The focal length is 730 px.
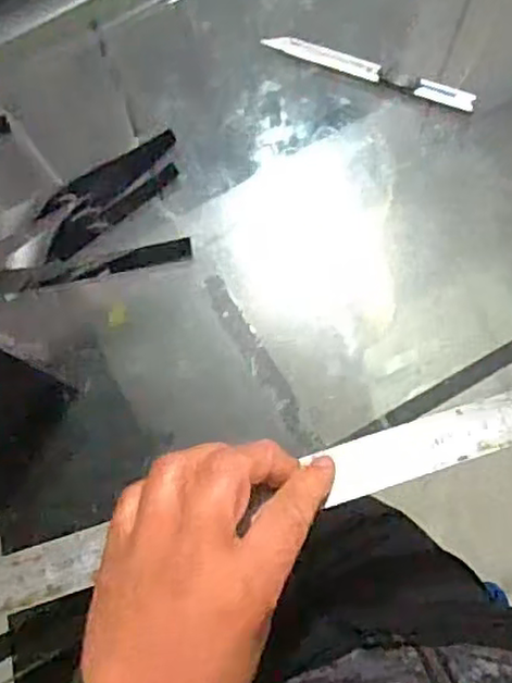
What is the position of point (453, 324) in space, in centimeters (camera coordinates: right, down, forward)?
(34.2, -2.6, 123.7)

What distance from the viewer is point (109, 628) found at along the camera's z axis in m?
0.315

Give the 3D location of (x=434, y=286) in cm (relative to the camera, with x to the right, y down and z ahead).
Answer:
(30.7, -9.1, 123.4)

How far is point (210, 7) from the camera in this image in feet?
1.650

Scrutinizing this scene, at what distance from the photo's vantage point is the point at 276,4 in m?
0.500

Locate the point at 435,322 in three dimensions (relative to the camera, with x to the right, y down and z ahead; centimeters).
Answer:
(30.9, -3.0, 123.3)

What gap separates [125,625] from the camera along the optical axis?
12.23 inches

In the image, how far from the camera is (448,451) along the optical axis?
367 millimetres

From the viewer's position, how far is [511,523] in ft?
3.562

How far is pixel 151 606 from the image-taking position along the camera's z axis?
1.013 feet

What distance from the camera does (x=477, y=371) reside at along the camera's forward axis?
42.1 centimetres

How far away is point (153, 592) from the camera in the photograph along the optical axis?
1.019 feet

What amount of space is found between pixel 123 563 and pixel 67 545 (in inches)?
2.57

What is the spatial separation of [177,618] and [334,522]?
0.949ft

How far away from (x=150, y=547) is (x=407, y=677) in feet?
0.493
